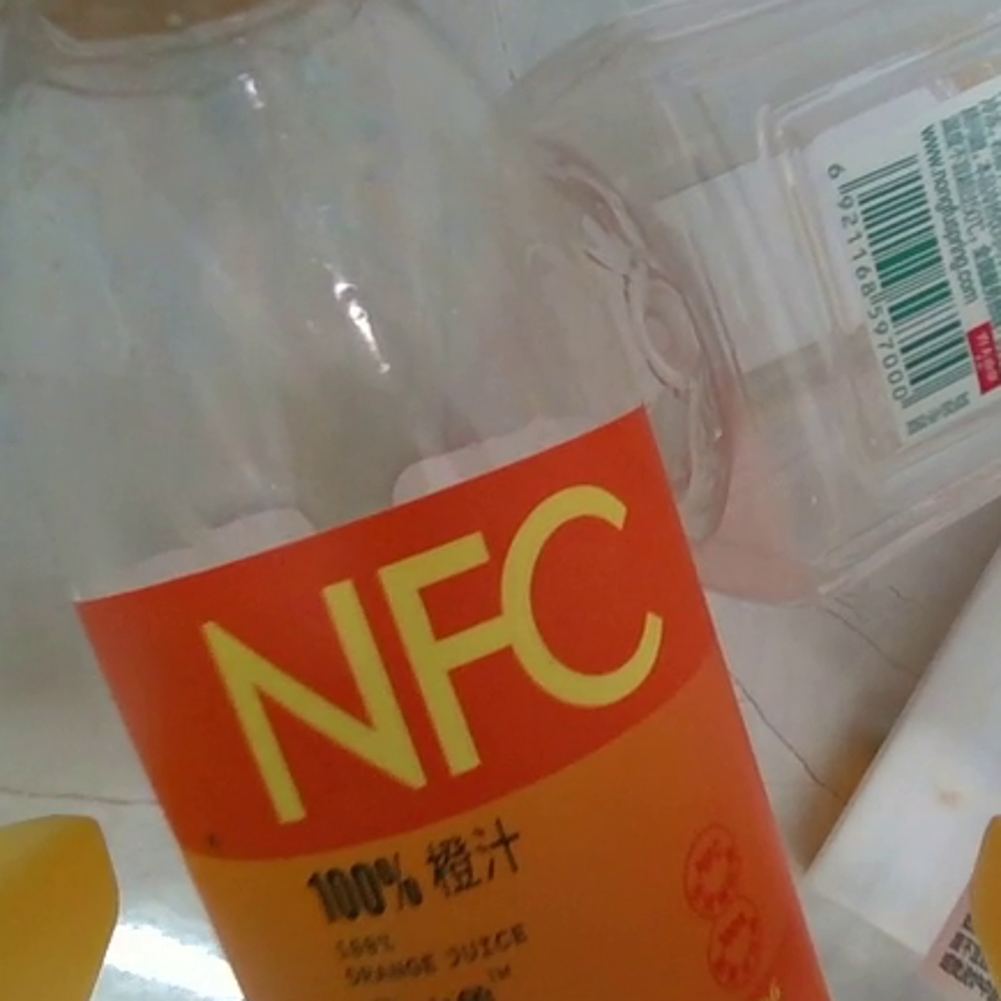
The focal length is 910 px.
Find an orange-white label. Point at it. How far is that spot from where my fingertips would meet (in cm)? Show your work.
Where the fingertips would meet: pixel (543, 864), depth ≈ 9.3 cm
Orange-white label: pixel (439, 727), depth ≈ 6.6 cm
Ahead = object depth − fingertip depth = 6.6 − 9.3 = -2.7 cm
Right of the fingertips ≈ -0.8 cm
Down from the fingertips ≈ -2.0 cm
Total distance = √(ahead² + right² + down²) = √((-2.7)² + (-0.8)² + (-2.0)²) = 3.5 cm
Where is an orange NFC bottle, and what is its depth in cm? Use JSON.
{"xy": [377, 390], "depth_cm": 12.1}
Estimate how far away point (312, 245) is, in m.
0.12
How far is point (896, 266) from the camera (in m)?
0.08
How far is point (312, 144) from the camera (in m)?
0.11
